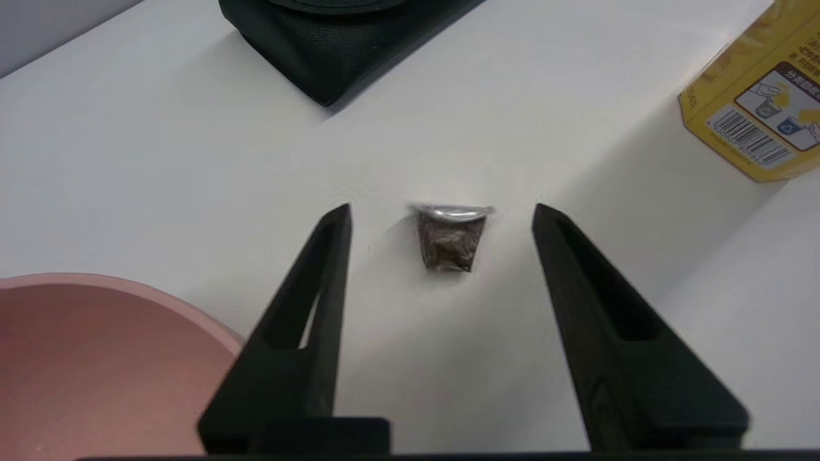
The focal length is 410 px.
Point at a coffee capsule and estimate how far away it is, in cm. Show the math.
Position in the image: (450, 241)
Endpoints: (449, 270), (451, 205)
Apparent size = √((451 - 449)² + (270 - 205)²) = 65 px
Real size ≈ 2.8 cm
Depth = focal length · real size / apparent size = 410 · 2.8 / 65 = 17.7 cm
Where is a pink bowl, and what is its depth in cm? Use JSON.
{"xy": [96, 346], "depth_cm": 13.7}
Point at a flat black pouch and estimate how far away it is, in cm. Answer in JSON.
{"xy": [332, 38], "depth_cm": 18.4}
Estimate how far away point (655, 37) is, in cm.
20.1
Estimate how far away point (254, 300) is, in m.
0.178
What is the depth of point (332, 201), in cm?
18.8
